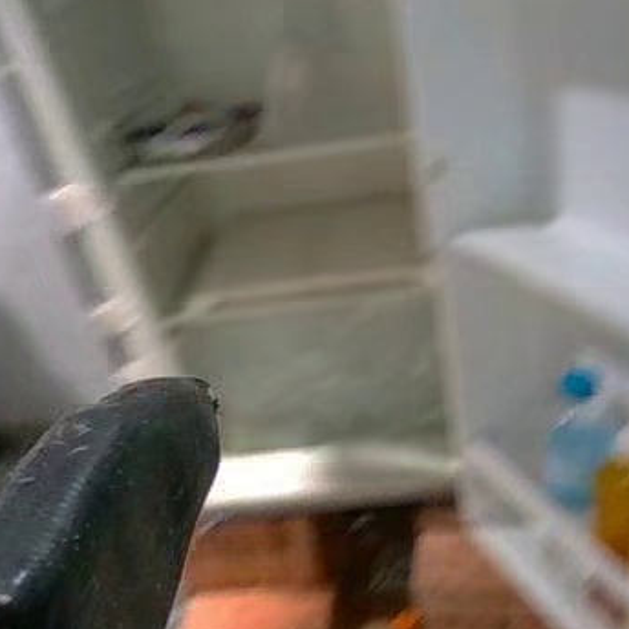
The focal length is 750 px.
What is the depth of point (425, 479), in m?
0.884
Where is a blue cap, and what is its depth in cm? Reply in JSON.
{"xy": [580, 383], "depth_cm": 59.3}
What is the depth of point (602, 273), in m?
0.506
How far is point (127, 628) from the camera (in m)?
0.074
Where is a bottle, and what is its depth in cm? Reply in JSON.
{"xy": [580, 439], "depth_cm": 60.4}
